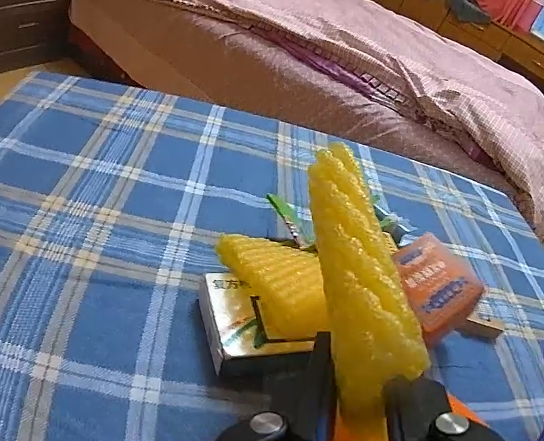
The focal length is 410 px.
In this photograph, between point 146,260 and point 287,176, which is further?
point 287,176

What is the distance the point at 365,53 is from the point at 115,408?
95.9cm

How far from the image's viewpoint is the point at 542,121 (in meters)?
1.351

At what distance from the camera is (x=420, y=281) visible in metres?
0.199

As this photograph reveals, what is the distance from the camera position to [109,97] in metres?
0.344

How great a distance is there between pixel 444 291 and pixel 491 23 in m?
3.192

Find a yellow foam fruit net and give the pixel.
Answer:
(361, 285)

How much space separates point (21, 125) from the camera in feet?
0.912

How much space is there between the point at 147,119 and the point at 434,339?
10.94 inches

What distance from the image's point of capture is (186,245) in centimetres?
23.8

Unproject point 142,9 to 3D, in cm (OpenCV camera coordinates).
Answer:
(-45.6, -67.8, 117.2)

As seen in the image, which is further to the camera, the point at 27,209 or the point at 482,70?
the point at 482,70

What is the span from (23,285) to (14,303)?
0.012 meters

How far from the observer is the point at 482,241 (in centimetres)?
34.4

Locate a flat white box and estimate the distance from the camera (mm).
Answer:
(236, 332), 178 mm

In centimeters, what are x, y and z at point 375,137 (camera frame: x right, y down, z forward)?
(22.4, -18.6, 88.0)

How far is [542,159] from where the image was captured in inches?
29.48

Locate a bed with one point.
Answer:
[303, 19]

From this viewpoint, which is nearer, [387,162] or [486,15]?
[387,162]

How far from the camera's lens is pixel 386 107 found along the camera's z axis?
2.881 feet
